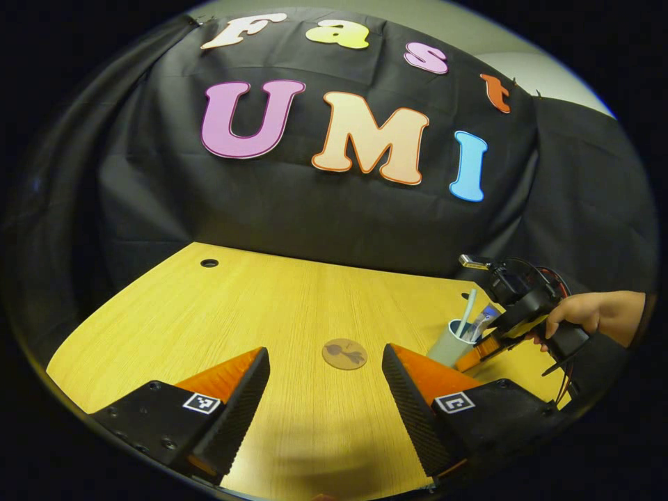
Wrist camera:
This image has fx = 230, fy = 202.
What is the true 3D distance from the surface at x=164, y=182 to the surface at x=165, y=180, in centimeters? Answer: 0.9 centimeters
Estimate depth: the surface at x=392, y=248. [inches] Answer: 28.7 inches
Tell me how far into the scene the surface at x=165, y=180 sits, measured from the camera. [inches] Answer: 20.3 inches
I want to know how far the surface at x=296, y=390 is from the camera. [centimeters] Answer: 25.2 centimeters
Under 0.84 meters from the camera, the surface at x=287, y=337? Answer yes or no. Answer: yes
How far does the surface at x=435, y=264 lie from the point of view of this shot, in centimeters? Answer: 77.4 centimeters
